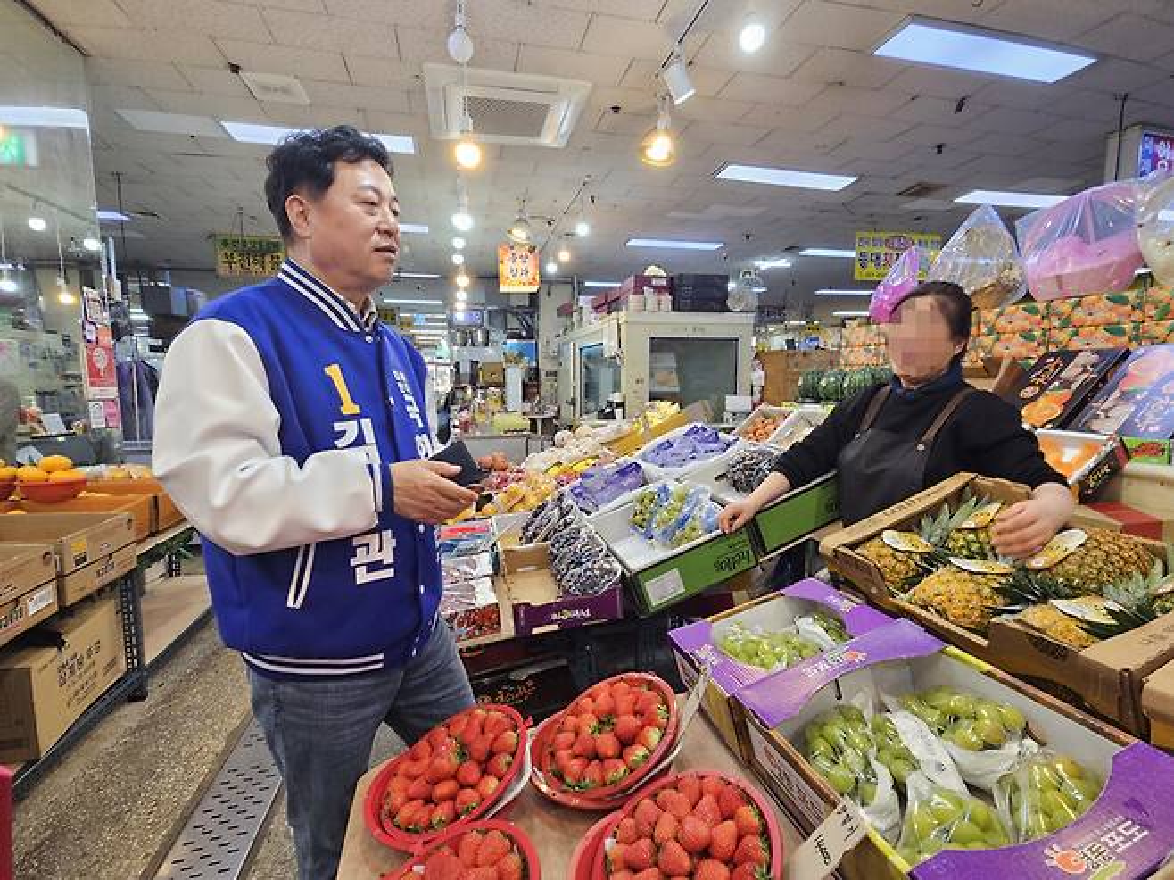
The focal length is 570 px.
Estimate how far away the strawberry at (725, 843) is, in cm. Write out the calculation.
Edge pixels: (727, 820), (721, 861)
True size ≈ 6.1 cm
Apparent size = sqrt((727 - 721)^2 + (861 - 820)^2) = 41 px
Distance from the camera = focal length * true size / apparent size = 570 * 6.1 / 41 = 84.8 cm
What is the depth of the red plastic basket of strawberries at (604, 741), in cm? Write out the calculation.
Edge pixels: (530, 741), (676, 741)
True size ≈ 27.7 cm
Apparent size = 676 - 530 = 146 px
Distance from the camera = focal length * true size / apparent size = 570 * 27.7 / 146 = 108.1 cm
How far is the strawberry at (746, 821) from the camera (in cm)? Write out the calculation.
Edge pixels: (748, 804), (748, 834)
True size ≈ 4.6 cm
Apparent size = 834 - 804 = 30 px
Distance from the camera = focal length * true size / apparent size = 570 * 4.6 / 30 = 87.4 cm
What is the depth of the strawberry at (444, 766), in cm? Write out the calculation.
Edge pixels: (426, 774), (458, 762)
True size ≈ 6.6 cm
Apparent size = sqrt((458 - 426)^2 + (774 - 762)^2) = 34 px
Distance from the camera = focal length * true size / apparent size = 570 * 6.6 / 34 = 110.6 cm
